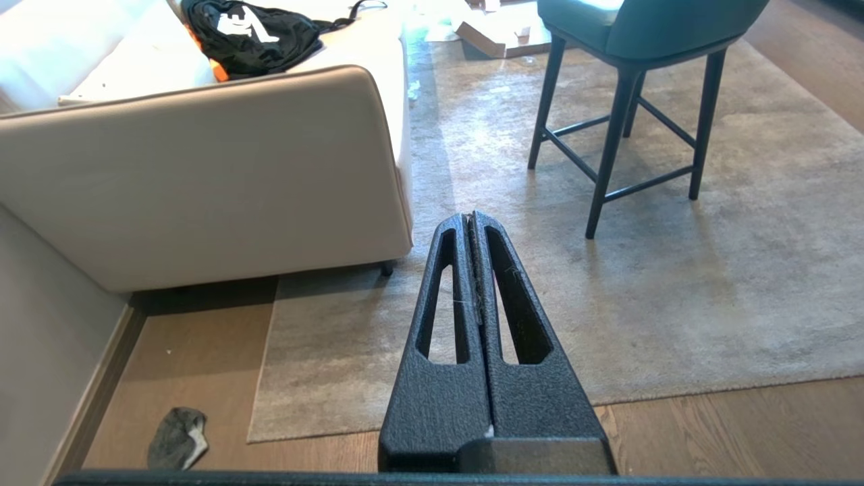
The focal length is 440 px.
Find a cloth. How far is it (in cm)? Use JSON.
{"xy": [176, 437], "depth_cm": 103.3}
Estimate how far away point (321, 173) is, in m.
0.922
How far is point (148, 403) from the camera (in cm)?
112.3
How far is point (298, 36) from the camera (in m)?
1.377
